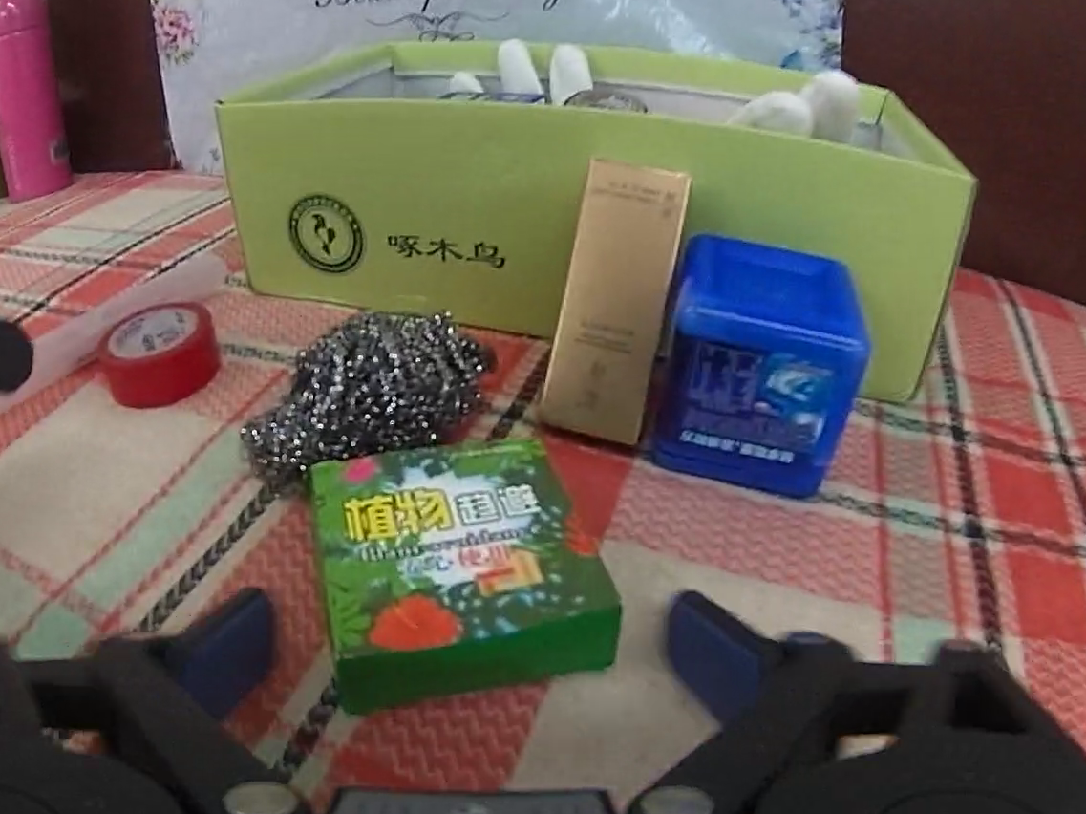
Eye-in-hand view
1. To slip past the blue tub at (758, 375) without contact, should the gripper travel along the left or right part of the frame?
Left.
2. Always grabbing the rightmost remaining item in view, which of the red tape roll or the steel scourer gets picked second?
The red tape roll.
